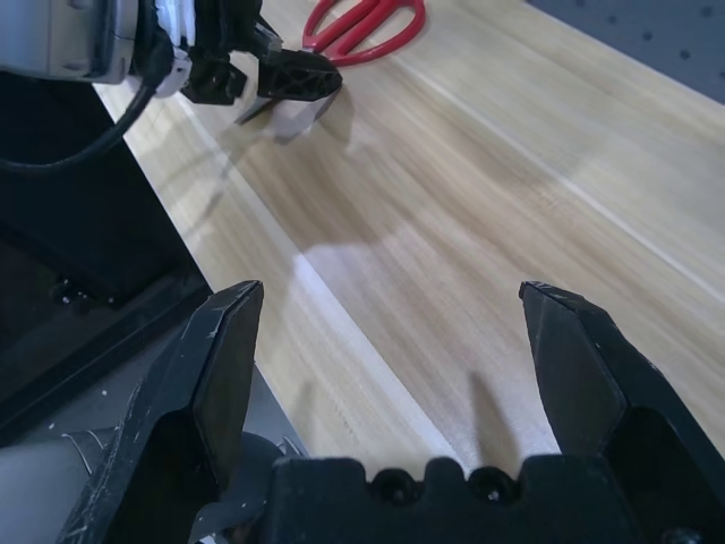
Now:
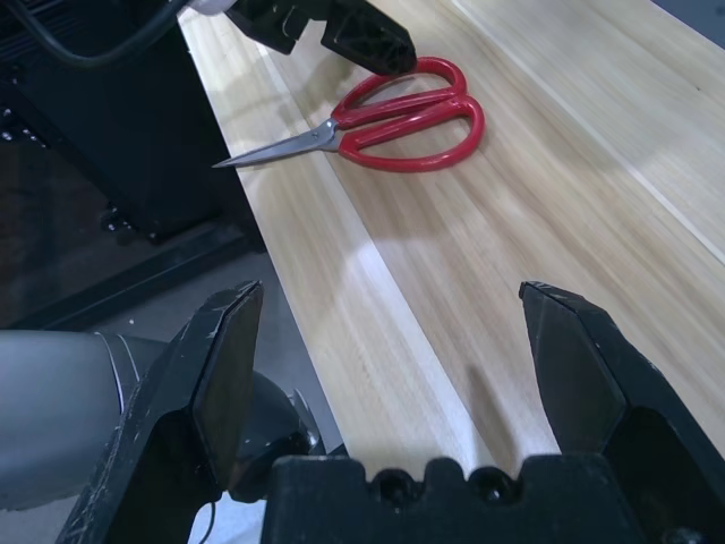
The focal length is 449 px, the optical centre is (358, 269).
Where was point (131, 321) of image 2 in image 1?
[104, 392]
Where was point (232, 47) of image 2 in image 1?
[160, 116]
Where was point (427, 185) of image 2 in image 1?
[375, 227]
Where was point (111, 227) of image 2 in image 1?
[66, 299]
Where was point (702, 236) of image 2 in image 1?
[639, 235]
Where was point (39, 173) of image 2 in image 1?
out of view
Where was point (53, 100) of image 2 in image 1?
out of view
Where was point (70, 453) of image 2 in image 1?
out of view
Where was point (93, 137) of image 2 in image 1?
[30, 215]
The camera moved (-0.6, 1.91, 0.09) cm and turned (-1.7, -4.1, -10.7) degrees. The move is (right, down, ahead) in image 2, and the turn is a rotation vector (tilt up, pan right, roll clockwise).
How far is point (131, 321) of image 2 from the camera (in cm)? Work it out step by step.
In image 1: (104, 392)
Lens distortion: small
With the camera's turn undone = (104, 392) rotated by (1.7, 4.1, 10.7) degrees = (130, 329)
Disparity in y = 329 - 321 = 8 px, too small to triangulate
Depth: about 93.2 cm
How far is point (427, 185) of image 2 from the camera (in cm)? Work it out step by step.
In image 1: (375, 227)
Lens distortion: small
With the camera's turn undone = (375, 227) rotated by (1.7, 4.1, 10.7) degrees = (416, 220)
Disparity in y = 220 - 185 = 35 px
Pixels from centre = 220 - 269 = -49 px
Depth = (focal length * move down - pixels from centre * move ahead) / disparity = (449 * 1.91 - (-49) * 0.09) / 35 = (857.59 - (-4.41)) / 35 = 862 / 35 = 24.6 cm
